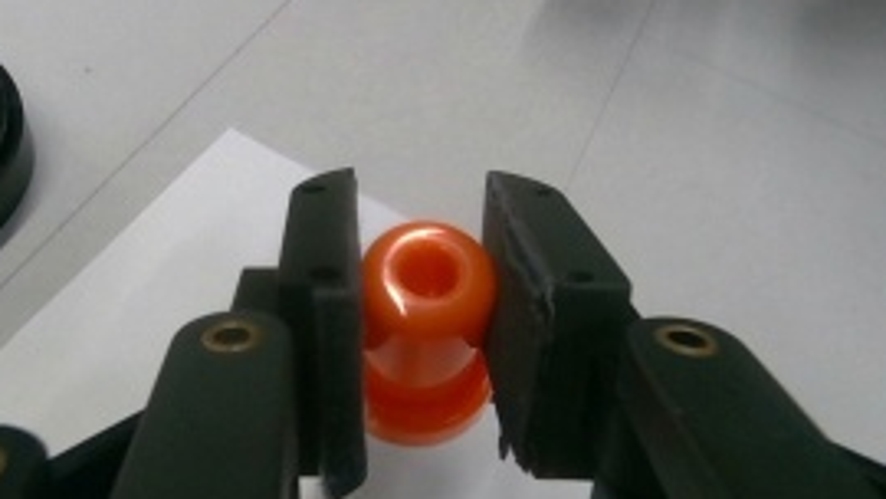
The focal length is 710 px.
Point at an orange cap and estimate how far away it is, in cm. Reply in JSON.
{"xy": [424, 267], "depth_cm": 9.5}
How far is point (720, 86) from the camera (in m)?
0.21
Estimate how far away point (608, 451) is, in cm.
7.9
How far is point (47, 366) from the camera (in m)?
0.13
